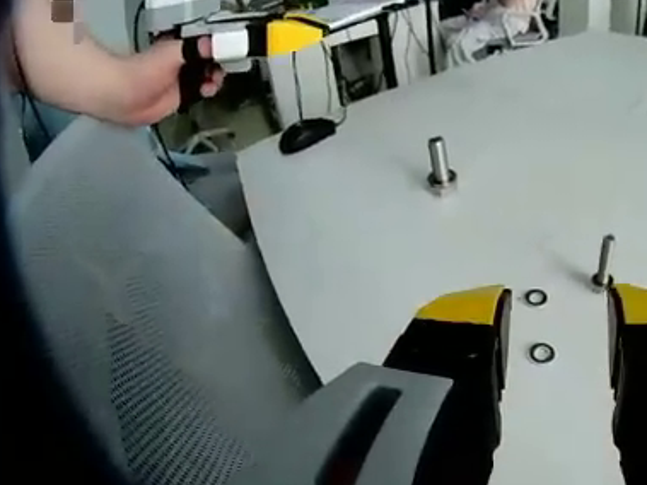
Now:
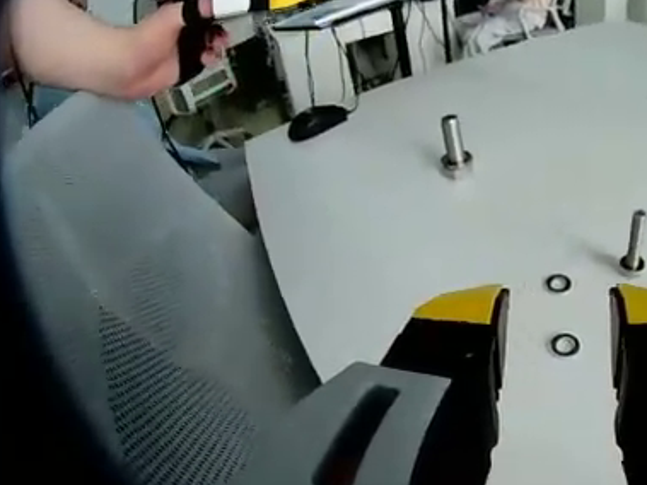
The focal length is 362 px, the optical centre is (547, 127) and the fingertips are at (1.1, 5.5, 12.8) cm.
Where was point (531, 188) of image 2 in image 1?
[513, 205]
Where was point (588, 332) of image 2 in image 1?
[560, 343]
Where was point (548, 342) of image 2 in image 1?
[527, 350]
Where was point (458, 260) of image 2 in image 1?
[445, 273]
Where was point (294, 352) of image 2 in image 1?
[293, 357]
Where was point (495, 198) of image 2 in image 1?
[480, 213]
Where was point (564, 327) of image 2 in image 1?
[541, 337]
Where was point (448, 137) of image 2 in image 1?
[434, 158]
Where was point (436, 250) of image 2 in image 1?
[425, 264]
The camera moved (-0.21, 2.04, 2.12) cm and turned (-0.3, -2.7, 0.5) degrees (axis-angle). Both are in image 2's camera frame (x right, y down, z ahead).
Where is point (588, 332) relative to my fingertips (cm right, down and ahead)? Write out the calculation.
Match in image 1: (560, 343)
Lens distortion: too large to triangulate
Estimated depth ≈ 20.3 cm
Right of the camera ≈ 2.6 cm
Down from the camera ≈ 13.1 cm
Offset = (right, down, depth) - fingertips = (2.6, 13.1, 20.3) - (1.1, 5.5, 12.8) = (1.5, 7.6, 7.5) cm
Would the fingertips close on that exact spot? no
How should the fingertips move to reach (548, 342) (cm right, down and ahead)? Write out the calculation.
Match in image 1: (527, 350)
Lens distortion: too large to triangulate
Estimated depth ≈ 19.7 cm
Right of the camera ≈ 0.1 cm
Down from the camera ≈ 13.4 cm
Offset = (right, down, depth) - fingertips = (0.1, 13.4, 19.7) - (1.1, 5.5, 12.8) = (-1.0, 7.9, 6.9) cm
Would the fingertips close on that exact spot? no
